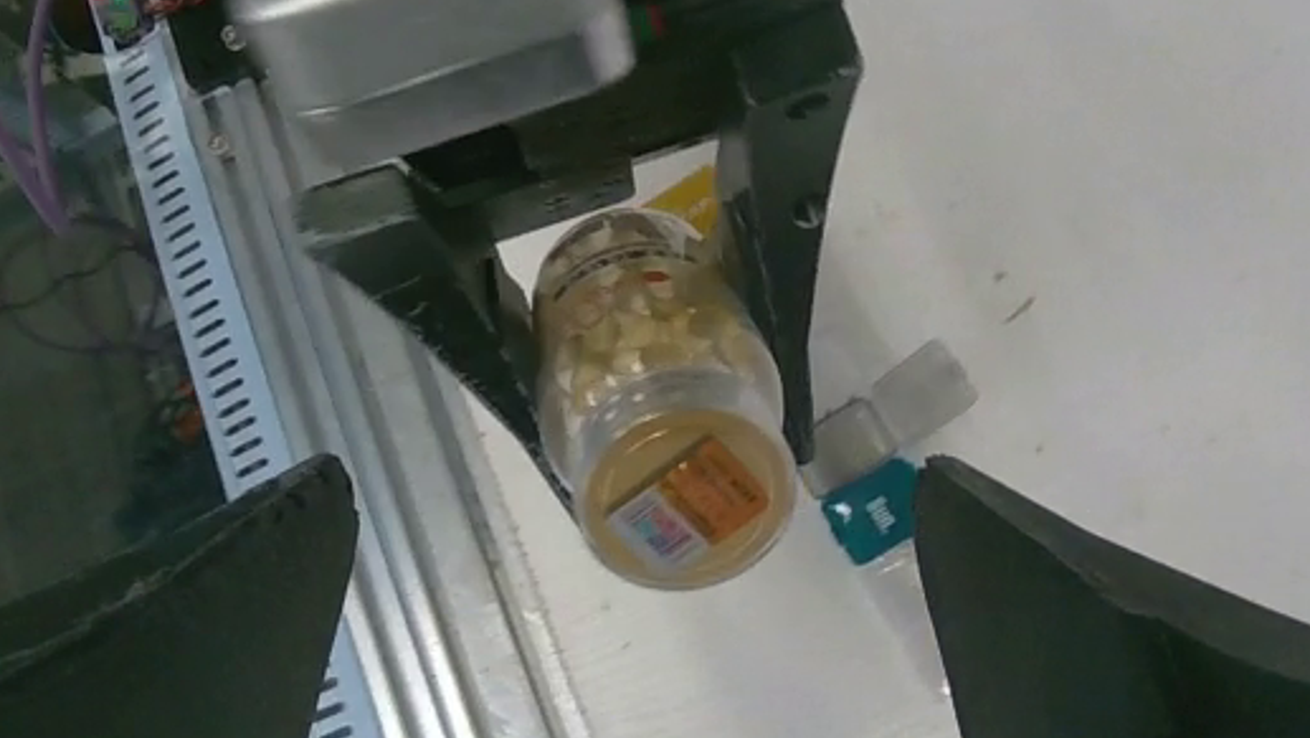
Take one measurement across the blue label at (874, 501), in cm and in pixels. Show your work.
Real size ≈ 2.8 cm
Edges: (861, 478), (898, 544)
Size in pixels = √((898 - 861)² + (544 - 478)²) = 76 px
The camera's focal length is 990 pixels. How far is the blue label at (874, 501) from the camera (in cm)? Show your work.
Distance = focal length · real size / size in pixels = 990 · 2.8 / 76 = 36.5 cm
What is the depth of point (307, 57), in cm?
10.8
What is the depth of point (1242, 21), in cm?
40.2
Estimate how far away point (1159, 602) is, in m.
0.09
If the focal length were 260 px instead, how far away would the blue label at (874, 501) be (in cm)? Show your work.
Distance = focal length · real size / size in pixels = 260 · 2.8 / 76 = 9.6 cm
